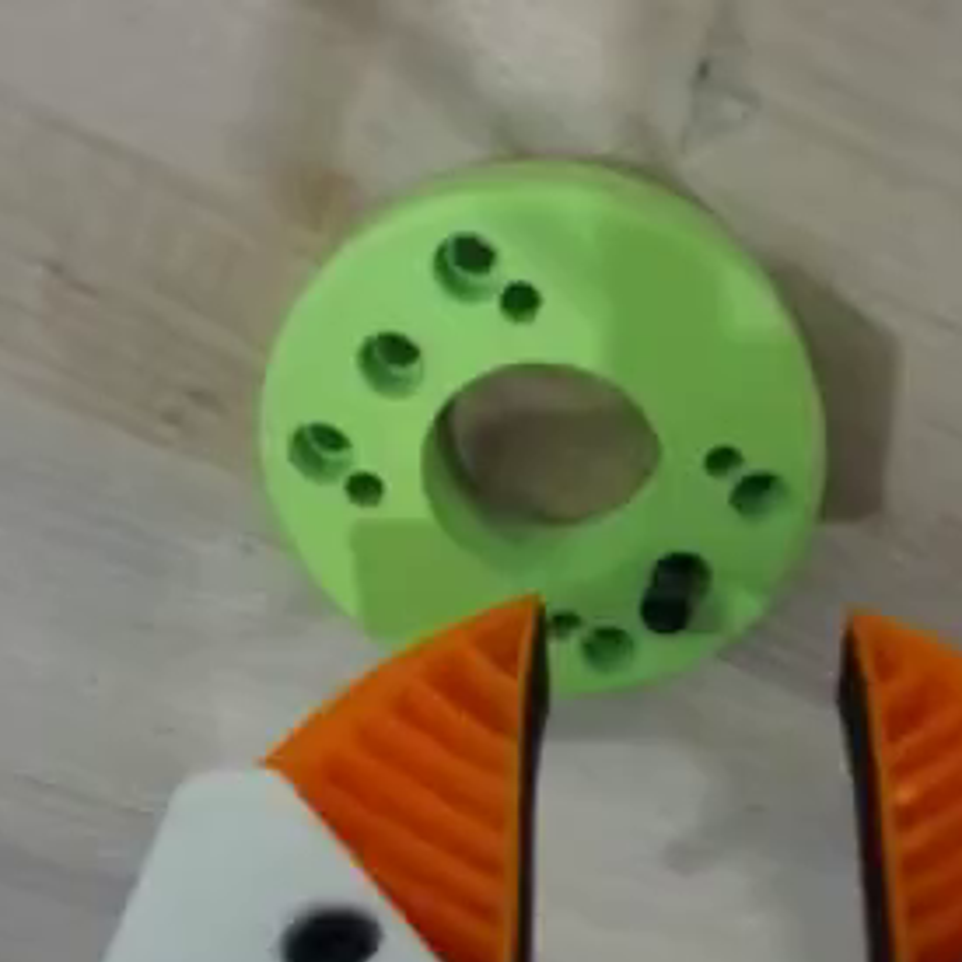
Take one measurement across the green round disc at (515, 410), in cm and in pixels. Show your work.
Actual span ≈ 8.5 cm
Edges: (279, 344), (821, 496)
Span in the image = √((821 - 279)² + (496 - 344)²) = 563 px
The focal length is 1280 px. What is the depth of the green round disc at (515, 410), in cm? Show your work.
Distance = focal length × actual span / span in the image = 1280 × 8.5 / 563 = 19.3 cm
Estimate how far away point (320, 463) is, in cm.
20.2
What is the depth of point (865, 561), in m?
0.232
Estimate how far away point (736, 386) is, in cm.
19.2
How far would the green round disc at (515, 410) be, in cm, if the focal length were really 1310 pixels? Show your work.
Distance = focal length × actual span / span in the image = 1310 × 8.5 / 563 = 19.8 cm
